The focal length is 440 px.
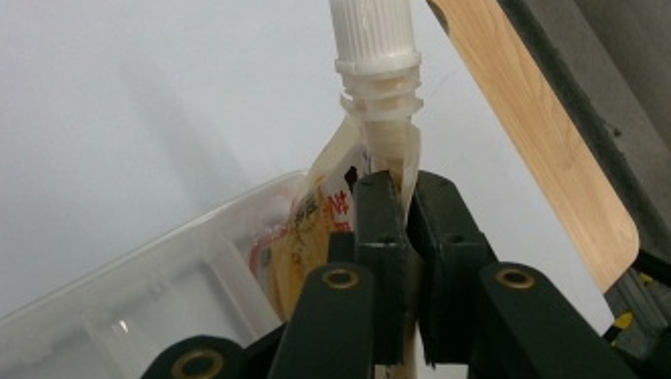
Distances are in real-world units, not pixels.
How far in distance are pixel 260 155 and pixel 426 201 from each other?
162 millimetres

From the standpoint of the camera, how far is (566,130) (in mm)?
348

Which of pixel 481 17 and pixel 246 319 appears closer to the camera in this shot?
pixel 246 319

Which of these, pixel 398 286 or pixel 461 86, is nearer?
pixel 398 286

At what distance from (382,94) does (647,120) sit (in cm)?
155.4

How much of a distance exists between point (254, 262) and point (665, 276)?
1.166 m

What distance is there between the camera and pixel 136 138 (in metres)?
0.223

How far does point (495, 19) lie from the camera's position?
0.353 meters

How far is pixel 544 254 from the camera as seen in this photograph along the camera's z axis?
286mm

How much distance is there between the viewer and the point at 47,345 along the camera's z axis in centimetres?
19.2

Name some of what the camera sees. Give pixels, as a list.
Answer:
- clear plastic container (134, 272)
- white cap (371, 23)
- spouted pouch (363, 167)
- yellowish pouch (325, 232)

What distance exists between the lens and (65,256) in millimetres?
202

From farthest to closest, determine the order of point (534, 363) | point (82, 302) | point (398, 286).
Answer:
point (82, 302)
point (398, 286)
point (534, 363)

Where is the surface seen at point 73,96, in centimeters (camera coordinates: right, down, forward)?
(-12.6, -4.5, 21.9)

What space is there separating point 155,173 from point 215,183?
1.14 inches

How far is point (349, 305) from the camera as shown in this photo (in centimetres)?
6.4

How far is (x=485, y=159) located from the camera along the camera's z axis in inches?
11.40

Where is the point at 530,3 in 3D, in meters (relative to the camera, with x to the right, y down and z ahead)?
(0.578, -0.555, 1.258)
